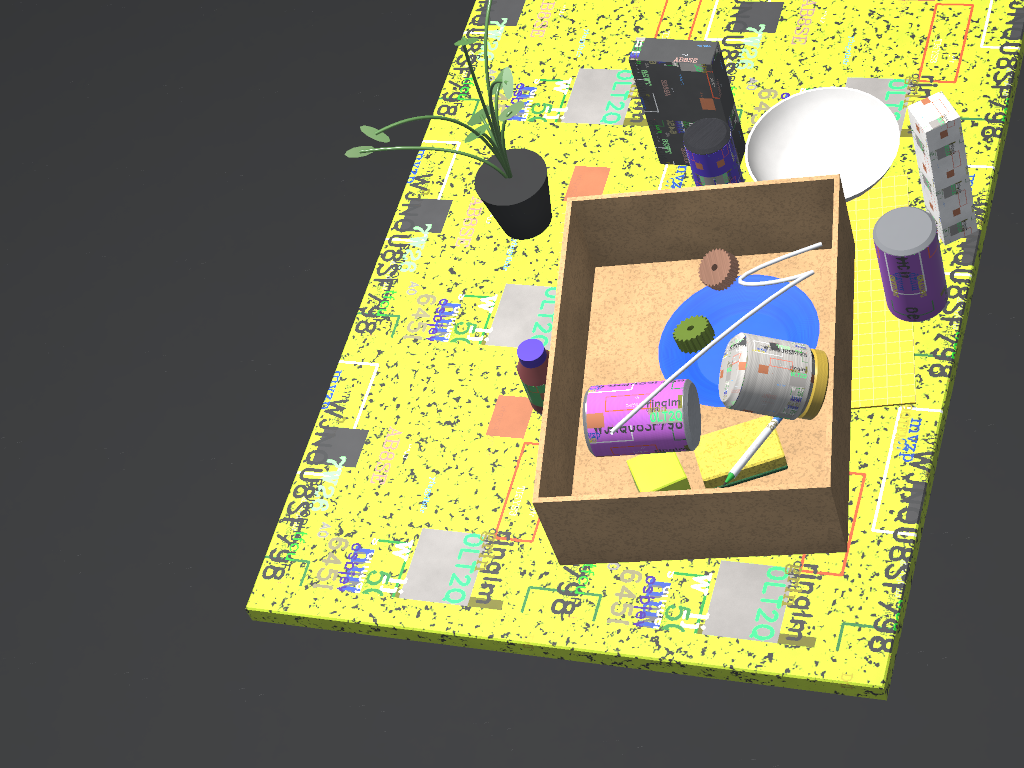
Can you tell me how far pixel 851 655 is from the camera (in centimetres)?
236.3

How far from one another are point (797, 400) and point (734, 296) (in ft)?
0.833

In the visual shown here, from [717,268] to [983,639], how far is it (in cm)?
96.8

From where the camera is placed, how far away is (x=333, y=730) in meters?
3.512

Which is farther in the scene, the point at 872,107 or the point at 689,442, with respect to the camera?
the point at 872,107

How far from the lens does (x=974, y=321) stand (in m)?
3.657

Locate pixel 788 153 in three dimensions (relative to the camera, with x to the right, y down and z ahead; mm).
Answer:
(317, -264, 2755)

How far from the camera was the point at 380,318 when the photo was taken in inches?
109.25

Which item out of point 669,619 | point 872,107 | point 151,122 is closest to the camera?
point 669,619

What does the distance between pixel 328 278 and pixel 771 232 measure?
1.513 metres

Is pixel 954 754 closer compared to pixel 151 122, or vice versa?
pixel 954 754

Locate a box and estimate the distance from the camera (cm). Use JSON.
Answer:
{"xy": [682, 92], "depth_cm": 268.8}

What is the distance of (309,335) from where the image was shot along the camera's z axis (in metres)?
3.977

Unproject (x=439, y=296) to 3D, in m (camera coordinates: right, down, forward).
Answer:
(-0.084, -0.101, 2.772)

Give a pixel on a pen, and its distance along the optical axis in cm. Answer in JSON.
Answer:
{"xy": [752, 449], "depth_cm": 247.6}

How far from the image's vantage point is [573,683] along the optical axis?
345.8cm

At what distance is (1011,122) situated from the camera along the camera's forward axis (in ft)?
12.694

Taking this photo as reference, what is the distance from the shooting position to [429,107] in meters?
4.220

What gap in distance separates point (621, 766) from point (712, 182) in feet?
3.397
